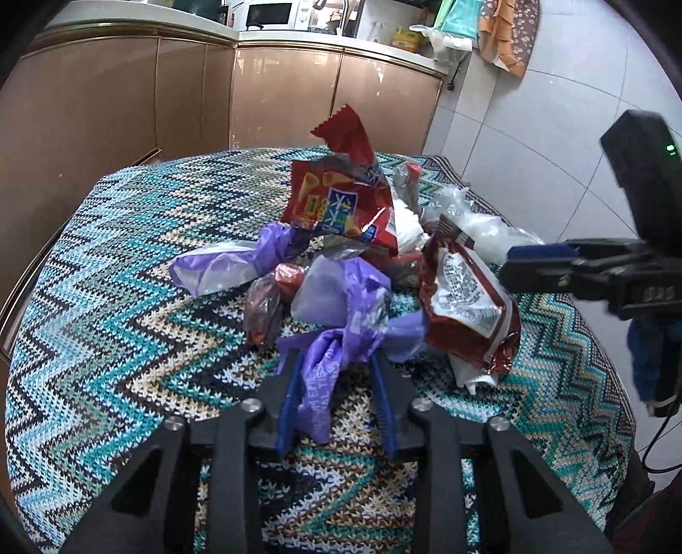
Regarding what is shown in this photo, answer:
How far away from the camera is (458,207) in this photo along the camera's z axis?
0.254 metres

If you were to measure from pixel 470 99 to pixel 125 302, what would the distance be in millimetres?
1165

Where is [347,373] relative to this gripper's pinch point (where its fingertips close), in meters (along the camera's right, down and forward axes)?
(0.006, 0.012, 0.005)

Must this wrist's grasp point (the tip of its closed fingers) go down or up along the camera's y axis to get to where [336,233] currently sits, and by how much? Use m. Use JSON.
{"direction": "up", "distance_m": 0.067}

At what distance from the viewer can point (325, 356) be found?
107mm

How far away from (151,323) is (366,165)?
0.522ft

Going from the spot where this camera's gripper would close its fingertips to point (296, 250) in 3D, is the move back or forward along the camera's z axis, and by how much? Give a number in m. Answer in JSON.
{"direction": "forward", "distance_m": 0.028}

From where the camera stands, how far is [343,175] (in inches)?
5.47

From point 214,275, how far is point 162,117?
619mm

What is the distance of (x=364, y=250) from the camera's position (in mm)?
153

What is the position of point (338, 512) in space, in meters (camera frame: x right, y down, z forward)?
(0.000, 0.100, 0.084)

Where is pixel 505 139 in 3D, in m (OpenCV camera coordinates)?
(0.604, -0.531, 0.688)

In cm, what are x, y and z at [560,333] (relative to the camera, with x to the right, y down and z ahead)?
(22.5, 4.7, 19.0)

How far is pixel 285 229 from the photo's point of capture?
15.8 cm

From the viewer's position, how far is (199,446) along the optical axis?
61 mm

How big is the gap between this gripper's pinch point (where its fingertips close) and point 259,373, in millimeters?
42

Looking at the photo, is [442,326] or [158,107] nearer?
[442,326]

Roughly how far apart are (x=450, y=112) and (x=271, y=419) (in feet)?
3.795

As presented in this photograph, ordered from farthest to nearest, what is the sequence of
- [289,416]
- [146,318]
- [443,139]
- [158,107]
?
[443,139], [158,107], [146,318], [289,416]

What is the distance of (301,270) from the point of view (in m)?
0.148

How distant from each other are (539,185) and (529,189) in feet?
0.154

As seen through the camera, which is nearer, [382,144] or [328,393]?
[328,393]

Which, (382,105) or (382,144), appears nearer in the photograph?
(382,105)

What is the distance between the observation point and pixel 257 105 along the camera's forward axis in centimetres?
88.1

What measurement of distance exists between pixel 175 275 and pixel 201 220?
9.5cm

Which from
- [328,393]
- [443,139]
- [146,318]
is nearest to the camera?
[328,393]

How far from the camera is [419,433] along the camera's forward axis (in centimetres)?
7.0
